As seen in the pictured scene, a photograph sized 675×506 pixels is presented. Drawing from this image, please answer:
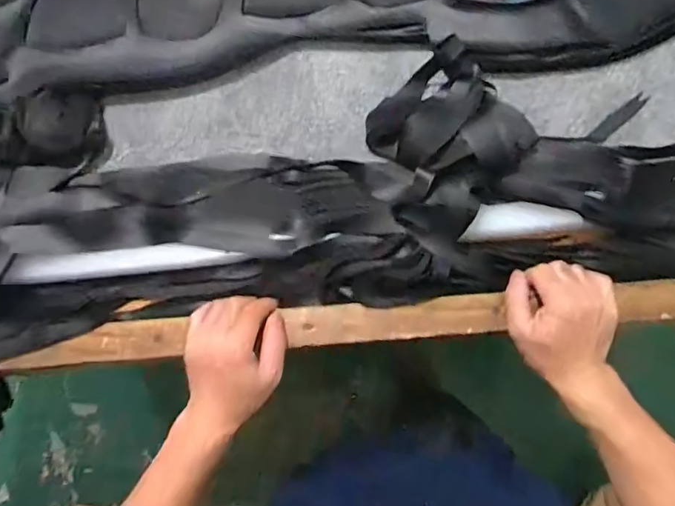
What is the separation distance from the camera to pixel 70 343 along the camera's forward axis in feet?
1.758

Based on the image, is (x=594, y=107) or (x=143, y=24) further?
(x=143, y=24)

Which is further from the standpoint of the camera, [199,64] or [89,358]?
[199,64]

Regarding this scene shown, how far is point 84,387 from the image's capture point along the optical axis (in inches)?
61.26

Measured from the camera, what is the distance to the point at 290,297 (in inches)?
21.88

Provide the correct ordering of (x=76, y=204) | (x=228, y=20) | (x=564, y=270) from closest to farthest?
(x=564, y=270) < (x=76, y=204) < (x=228, y=20)

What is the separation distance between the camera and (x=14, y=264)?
1.784ft

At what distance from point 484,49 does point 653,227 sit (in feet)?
0.860

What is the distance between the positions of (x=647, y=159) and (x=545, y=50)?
0.161 meters

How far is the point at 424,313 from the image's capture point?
52.1 cm

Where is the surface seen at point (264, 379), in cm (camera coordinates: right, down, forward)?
(-6.9, 12.0, 49.4)

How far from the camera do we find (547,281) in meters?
0.484

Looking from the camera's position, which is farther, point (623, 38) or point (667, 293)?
point (623, 38)

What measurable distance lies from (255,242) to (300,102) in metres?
0.180

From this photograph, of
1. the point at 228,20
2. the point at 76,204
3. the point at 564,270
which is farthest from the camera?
the point at 228,20

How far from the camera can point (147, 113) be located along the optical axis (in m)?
0.609

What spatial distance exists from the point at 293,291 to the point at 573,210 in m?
0.315

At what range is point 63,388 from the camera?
1547mm

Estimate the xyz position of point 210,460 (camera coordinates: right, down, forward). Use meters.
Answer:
(-0.115, 0.187, 0.475)

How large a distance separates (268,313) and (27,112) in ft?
1.140

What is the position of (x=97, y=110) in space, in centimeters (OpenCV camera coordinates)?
(-27.6, -16.4, 59.6)

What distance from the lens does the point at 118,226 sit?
0.556m

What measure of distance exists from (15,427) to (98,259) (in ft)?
4.155
